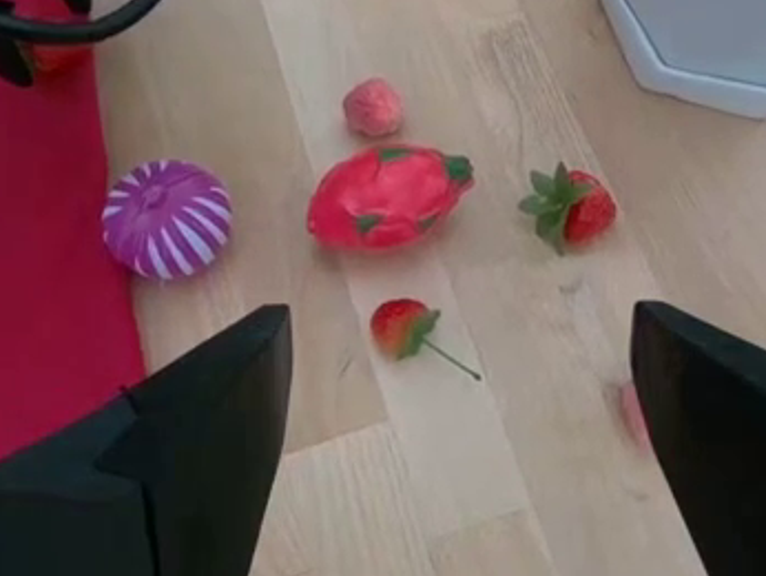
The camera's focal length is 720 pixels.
Input: Quick sanity check: is the pink ball at pixel column 370, row 103 closer than 17 cm to the end effector tips?
Output: No
Input: Tell me the sideways offset of the small red strawberry at pixel column 572, row 207 relative to the end effector. No need to be exact.
Output: 7 cm to the right
Input: Question for the scene: gripper goes 10 cm ahead in its facing direction — is the small red strawberry at pixel column 572, row 207 still beyond it?
Output: Yes
